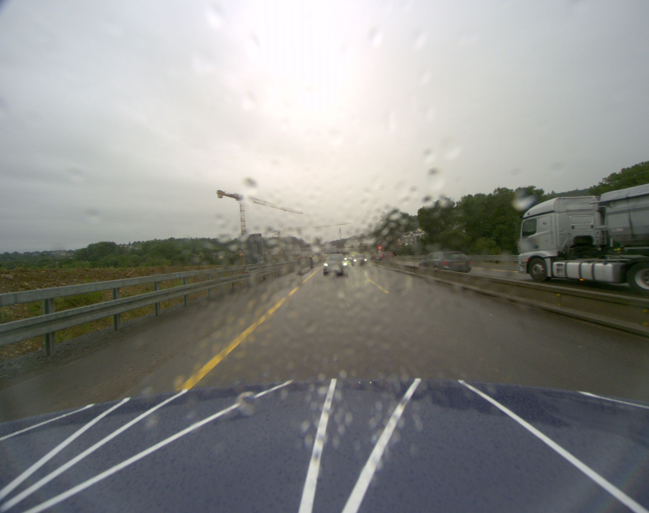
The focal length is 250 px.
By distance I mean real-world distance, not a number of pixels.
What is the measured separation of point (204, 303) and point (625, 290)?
1426 centimetres

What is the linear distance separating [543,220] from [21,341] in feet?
51.7

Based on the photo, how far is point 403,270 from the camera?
1761 cm

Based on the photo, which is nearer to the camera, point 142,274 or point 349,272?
point 142,274

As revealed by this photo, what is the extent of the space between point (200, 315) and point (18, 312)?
3801 millimetres

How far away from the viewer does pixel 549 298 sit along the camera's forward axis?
5.46m

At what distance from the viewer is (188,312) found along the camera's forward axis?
318 inches

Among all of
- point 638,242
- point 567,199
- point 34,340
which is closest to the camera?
point 34,340

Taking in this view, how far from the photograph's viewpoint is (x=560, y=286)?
9752mm

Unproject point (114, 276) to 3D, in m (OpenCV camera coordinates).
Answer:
(-12.03, 1.14, 14.84)

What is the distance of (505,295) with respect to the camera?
698 cm

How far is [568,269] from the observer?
360 inches

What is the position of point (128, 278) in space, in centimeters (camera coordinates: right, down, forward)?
(-1162, 131, 1531)

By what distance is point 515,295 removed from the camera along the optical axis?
6649mm

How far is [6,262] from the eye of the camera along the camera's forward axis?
62.5 metres

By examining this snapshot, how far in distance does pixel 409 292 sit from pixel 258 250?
10621 mm

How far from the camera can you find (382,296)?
29.8 feet

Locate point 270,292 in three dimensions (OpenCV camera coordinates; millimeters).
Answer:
(-2430, 1634, 11361)

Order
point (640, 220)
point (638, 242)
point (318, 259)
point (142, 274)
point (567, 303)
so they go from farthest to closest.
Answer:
point (318, 259) → point (142, 274) → point (638, 242) → point (640, 220) → point (567, 303)

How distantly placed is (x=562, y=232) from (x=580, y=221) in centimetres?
66

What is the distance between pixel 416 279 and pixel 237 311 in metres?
10.2

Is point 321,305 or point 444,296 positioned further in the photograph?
point 444,296

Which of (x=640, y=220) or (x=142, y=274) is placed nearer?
(x=640, y=220)
